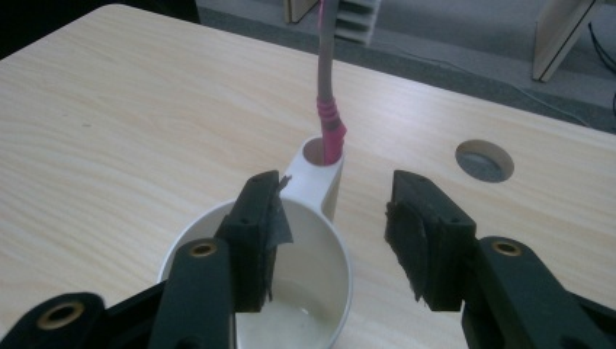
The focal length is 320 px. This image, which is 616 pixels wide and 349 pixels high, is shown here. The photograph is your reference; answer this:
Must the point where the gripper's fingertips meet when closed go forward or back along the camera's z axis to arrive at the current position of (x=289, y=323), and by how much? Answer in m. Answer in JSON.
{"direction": "forward", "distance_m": 0.087}

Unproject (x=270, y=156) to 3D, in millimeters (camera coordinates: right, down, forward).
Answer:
(-33, -17, 284)

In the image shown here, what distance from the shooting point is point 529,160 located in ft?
0.904

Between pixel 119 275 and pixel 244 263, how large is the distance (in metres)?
0.198

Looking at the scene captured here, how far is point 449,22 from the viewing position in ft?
5.209

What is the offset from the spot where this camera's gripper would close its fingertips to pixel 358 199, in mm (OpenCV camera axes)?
(32, 14, 143)

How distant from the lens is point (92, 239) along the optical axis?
9.40 inches

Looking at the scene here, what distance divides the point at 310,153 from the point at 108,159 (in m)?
0.225

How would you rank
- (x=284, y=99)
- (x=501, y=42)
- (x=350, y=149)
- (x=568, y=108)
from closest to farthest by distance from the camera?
(x=350, y=149) → (x=284, y=99) → (x=568, y=108) → (x=501, y=42)

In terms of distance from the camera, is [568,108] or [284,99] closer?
[284,99]

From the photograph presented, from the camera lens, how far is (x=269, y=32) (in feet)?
5.048

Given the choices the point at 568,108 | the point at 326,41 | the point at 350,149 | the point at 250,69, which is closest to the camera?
the point at 326,41

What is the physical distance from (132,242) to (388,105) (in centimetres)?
26.1

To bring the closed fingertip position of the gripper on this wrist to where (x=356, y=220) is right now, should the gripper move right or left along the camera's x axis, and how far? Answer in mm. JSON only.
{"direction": "right", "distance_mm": 29}

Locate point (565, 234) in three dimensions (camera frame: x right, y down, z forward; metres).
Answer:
(0.192, 0.045, 0.233)

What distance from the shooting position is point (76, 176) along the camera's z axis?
275 millimetres

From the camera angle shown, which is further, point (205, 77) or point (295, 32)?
point (295, 32)

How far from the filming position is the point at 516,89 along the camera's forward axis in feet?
4.185

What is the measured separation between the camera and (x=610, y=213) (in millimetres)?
243

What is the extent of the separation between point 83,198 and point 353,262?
0.743 feet

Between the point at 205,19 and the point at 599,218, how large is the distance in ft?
5.877

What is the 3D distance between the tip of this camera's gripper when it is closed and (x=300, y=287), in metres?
0.117

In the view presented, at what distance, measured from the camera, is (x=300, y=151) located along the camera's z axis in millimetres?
156

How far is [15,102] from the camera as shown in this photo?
336mm

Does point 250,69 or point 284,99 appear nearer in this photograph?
point 284,99

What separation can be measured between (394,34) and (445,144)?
1437 mm

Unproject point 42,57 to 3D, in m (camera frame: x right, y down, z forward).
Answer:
(-0.326, -0.144, 0.386)
